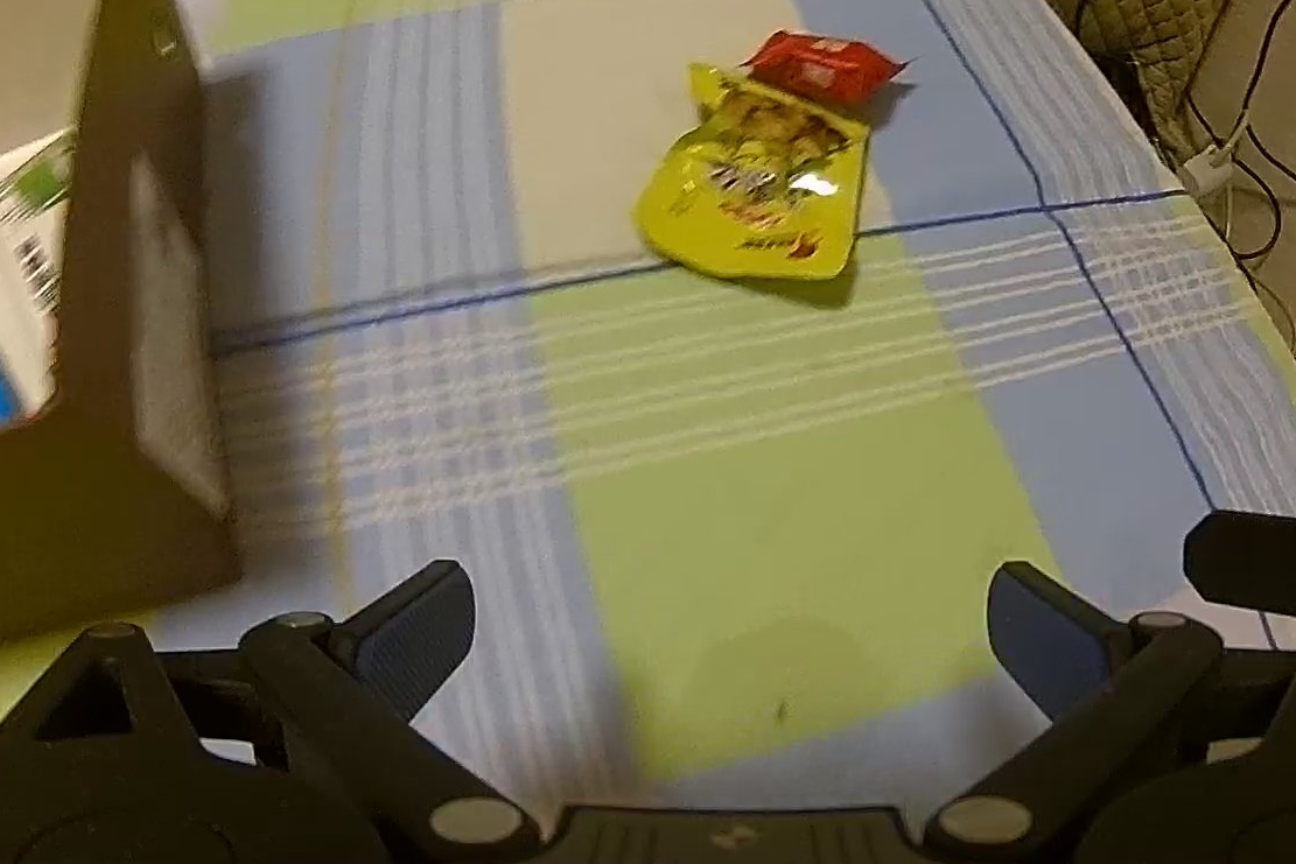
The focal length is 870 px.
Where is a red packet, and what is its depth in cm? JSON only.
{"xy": [825, 65], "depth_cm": 35.0}
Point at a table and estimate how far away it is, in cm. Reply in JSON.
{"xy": [778, 462], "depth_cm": 28.1}
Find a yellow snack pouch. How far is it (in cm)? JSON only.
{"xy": [755, 188], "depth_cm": 32.3}
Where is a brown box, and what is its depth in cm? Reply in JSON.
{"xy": [137, 345], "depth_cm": 19.0}
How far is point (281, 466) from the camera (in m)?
0.256
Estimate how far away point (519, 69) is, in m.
0.361
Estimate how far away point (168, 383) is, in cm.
21.1
